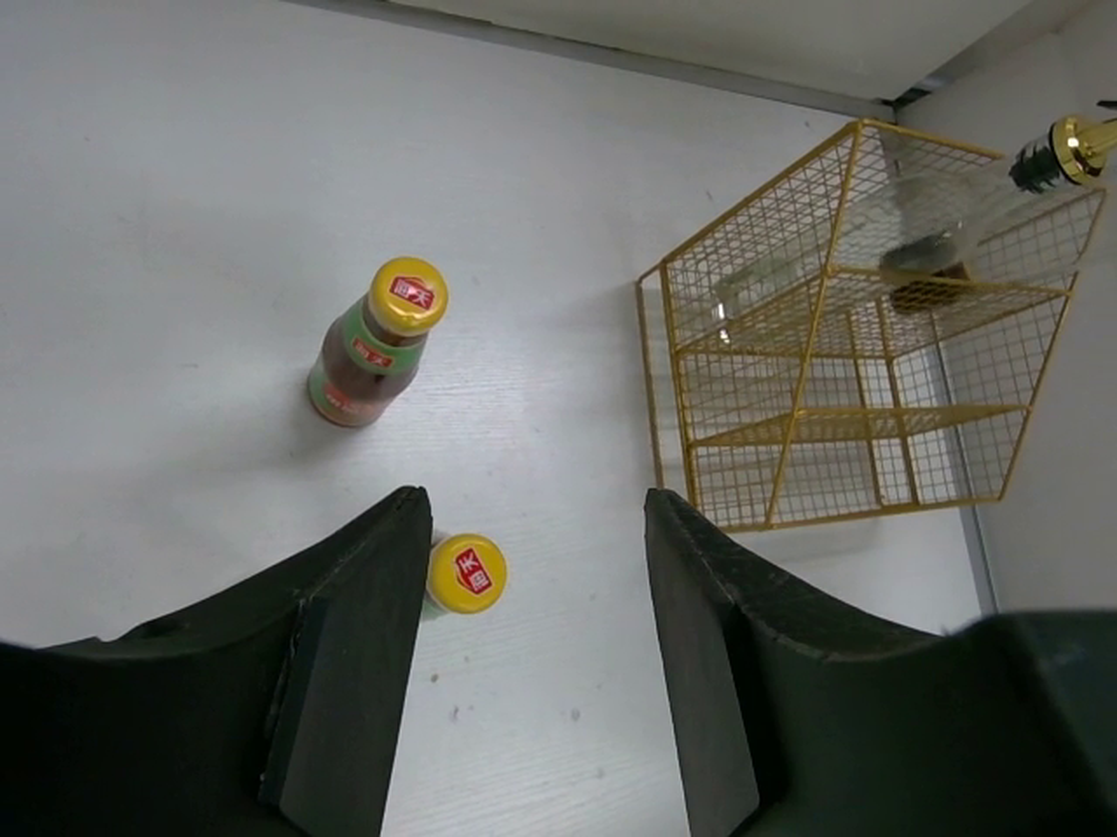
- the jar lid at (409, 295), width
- 1.3 inches
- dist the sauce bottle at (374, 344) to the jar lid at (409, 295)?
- 1.5 inches
